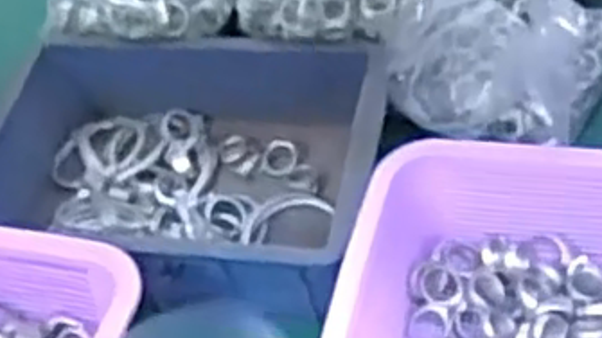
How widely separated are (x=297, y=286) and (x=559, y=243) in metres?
0.15

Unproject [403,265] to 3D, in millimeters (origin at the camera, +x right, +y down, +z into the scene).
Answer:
(59, 55, 627)

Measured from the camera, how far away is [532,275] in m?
0.62

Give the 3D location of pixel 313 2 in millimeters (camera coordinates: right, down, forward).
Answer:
(8, -104, 691)

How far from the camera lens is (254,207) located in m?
0.70

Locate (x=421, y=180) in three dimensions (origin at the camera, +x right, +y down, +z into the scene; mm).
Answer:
(70, 7, 641)

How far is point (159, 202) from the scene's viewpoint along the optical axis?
713 millimetres

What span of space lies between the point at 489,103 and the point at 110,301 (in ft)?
0.86

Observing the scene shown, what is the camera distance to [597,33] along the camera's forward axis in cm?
73.3

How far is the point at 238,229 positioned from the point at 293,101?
0.500 ft

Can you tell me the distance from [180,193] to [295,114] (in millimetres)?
131

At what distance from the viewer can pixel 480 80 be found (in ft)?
2.31

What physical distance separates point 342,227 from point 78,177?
0.717 ft

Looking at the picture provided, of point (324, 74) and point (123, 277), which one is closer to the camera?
point (123, 277)

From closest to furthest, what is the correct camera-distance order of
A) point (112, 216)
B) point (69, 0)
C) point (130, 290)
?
point (130, 290)
point (112, 216)
point (69, 0)

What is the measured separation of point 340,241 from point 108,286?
0.12m

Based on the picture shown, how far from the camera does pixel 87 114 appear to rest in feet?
2.59

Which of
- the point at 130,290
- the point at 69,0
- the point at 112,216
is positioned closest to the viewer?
the point at 130,290

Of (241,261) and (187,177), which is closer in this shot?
(241,261)

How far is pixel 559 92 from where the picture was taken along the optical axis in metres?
0.67

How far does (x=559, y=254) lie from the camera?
2.051 ft

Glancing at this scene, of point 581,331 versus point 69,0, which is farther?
point 69,0

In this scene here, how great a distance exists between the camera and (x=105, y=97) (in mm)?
802
